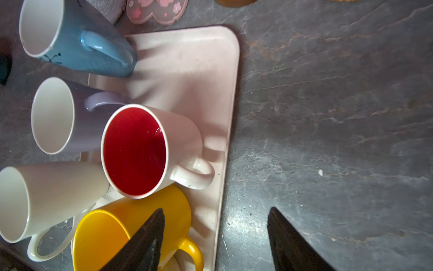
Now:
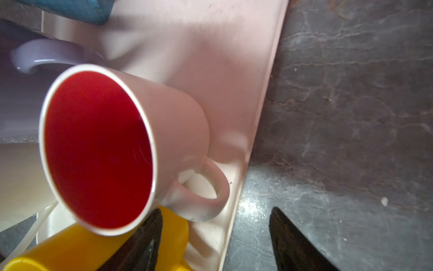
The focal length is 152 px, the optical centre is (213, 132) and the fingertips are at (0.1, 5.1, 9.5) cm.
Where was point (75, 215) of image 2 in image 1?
[118, 189]
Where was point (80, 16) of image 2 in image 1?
[116, 74]
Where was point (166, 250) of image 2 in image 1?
[172, 230]
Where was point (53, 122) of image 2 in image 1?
[109, 137]
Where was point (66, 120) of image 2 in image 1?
[116, 136]
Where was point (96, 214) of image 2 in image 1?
[132, 188]
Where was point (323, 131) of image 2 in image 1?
[274, 130]
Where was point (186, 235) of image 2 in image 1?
[189, 219]
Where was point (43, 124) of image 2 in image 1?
[104, 138]
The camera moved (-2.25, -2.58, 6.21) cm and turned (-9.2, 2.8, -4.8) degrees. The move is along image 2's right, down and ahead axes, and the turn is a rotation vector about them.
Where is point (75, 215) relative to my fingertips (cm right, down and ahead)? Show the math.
Same point in image 1: (118, 189)
Lens distortion: small
Corrected for the turn = (118, 189) rotated by (9.2, -2.8, 4.8) degrees = (108, 156)
Shift in y = 156 - 215 = -59 px
Pixels from centre = 156 - 132 = 24 px
Depth = (focal length · move down - pixels from centre · move ahead) / shift = (152 · (-2.58) - 24 · 6.21) / (-59) = (-392.16 - 149.04) / (-59) = -541.2 / (-59) = 9.2 cm
Right of the camera ≈ -8.4 cm
Down from the camera ≈ 4.7 cm
Offset = (right, down, depth) - fingertips = (-8.4, 4.7, 9.2) - (0.1, 5.1, 9.5) = (-8.5, -0.4, -0.3) cm
Is that point where the fingertips would close? no
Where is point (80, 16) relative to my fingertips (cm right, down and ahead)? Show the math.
Same point in image 1: (116, 74)
Lens distortion: small
Corrected for the turn = (116, 74) rotated by (9.2, -2.8, 4.8) degrees = (103, 32)
Shift in x = 103 - 80 = 23 px
Pixels from centre = 103 - 213 = -110 px
Depth = (focal length · move right - pixels from centre · move ahead) / shift = (152 · (-2.25) - (-110) · 6.21) / 23 = (-342 - (-683.1)) / 23 = 341.1 / 23 = 14.8 cm
Right of the camera ≈ -13.1 cm
Down from the camera ≈ -10.6 cm
Offset = (right, down, depth) - fingertips = (-13.1, -10.6, 14.8) - (0.1, 5.1, 9.5) = (-13.2, -15.7, 5.3) cm
Is that point where the fingertips would close? no
